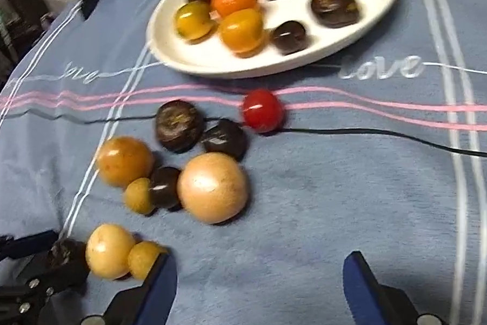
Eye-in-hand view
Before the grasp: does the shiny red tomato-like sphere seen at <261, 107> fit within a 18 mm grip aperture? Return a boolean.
False
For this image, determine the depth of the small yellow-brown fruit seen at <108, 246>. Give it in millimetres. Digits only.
200
